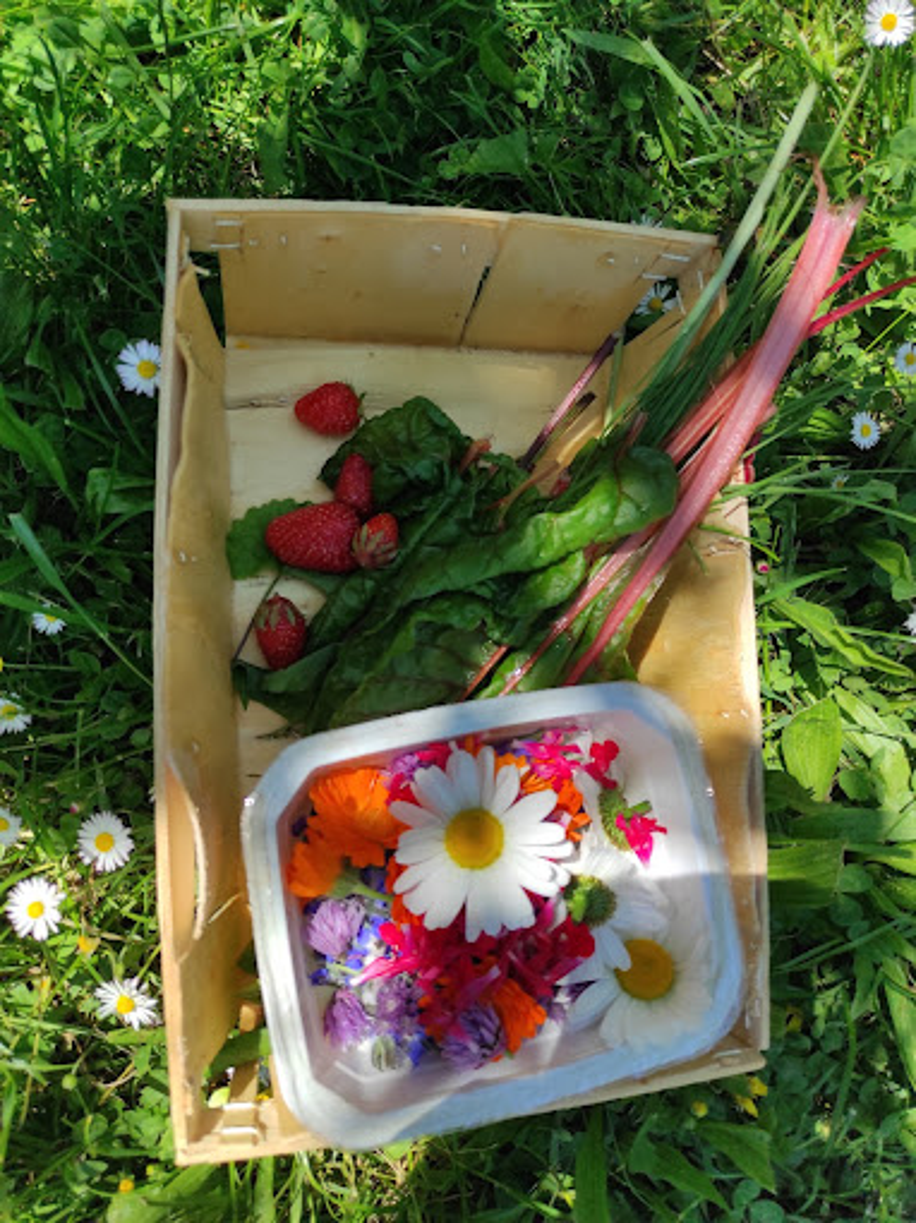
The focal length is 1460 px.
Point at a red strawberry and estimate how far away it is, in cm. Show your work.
Position in the image: (315, 538)
Edge pixels: (264, 540), (356, 531)
Size in pixels = √((356 − 264)² + (540 − 531)²) = 92 px
True size ≈ 3.8 cm
Distance = focal length × true size ÷ size in pixels = 1460 × 3.8 ÷ 92 = 60.3 cm
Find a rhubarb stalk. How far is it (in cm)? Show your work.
Position in the image: (746, 401)
Edge pixels: (569, 684), (857, 200)
Size in pixels = √((857 − 569)² + (684 − 200)²) = 563 px
True size ≈ 22.5 cm
Distance = focal length × true size ÷ size in pixels = 1460 × 22.5 ÷ 563 = 58.3 cm
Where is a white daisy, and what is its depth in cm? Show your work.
Position in the image: (478, 845)
Edge pixels: (454, 751), (497, 934)
Size in pixels = √((497 − 454)² + (934 − 751)²) = 188 px
True size ≈ 6.9 cm
Distance = focal length × true size ÷ size in pixels = 1460 × 6.9 ÷ 188 = 53.6 cm
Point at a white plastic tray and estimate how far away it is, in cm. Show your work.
Position in the image: (555, 1049)
Edge pixels: (276, 1068), (698, 766)
Size in pixels = √((698 − 276)² + (1068 − 766)²) = 519 px
True size ≈ 19.0 cm
Distance = focal length × true size ÷ size in pixels = 1460 × 19.0 ÷ 519 = 53.4 cm
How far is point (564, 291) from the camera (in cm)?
63.1
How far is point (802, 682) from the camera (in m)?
0.693
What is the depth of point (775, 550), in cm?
70.2
